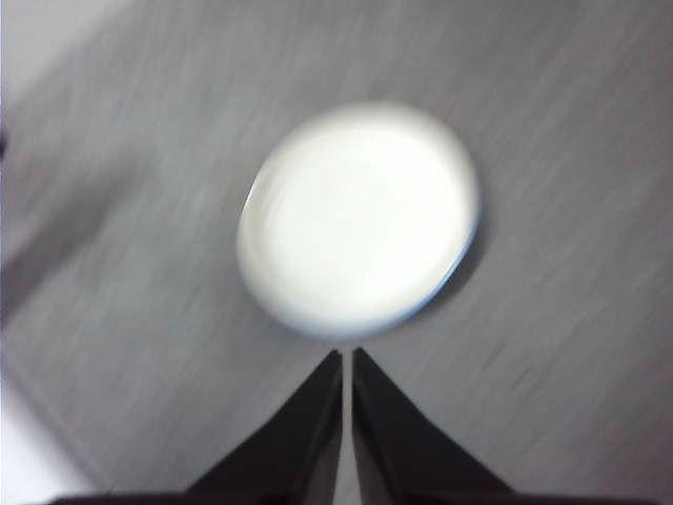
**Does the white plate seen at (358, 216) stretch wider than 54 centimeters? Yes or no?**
No.

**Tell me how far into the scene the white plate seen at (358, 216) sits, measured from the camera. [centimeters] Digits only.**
45.0

